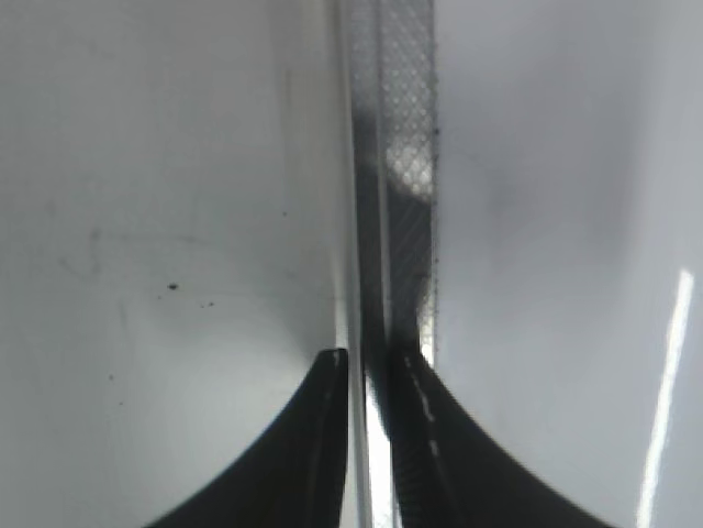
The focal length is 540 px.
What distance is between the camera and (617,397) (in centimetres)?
12.3

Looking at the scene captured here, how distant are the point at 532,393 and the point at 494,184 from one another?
0.161ft

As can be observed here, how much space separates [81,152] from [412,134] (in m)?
0.059

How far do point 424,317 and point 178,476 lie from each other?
0.065 metres

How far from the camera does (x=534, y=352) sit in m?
0.118

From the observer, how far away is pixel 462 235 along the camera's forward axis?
107mm

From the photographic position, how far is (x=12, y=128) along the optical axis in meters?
0.094

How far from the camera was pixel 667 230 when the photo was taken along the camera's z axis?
0.110 metres

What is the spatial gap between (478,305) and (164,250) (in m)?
0.064

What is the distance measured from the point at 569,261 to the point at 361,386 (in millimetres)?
51

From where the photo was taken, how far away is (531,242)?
0.357ft

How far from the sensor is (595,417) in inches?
4.89

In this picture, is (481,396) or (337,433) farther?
(481,396)

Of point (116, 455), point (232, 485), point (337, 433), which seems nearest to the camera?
point (232, 485)

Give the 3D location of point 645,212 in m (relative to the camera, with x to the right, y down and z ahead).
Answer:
(0.058, -0.007, 0.108)

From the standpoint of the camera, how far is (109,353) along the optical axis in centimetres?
10.9

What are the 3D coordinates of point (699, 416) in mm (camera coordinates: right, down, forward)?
(81, 39, 126)

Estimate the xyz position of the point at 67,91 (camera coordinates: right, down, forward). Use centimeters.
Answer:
(-4.8, -2.6, 9.3)

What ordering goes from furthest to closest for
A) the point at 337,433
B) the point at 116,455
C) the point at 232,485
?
the point at 116,455
the point at 337,433
the point at 232,485

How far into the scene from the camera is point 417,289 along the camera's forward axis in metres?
0.110

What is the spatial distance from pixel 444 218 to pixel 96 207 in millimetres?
65

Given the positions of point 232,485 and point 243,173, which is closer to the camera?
point 232,485
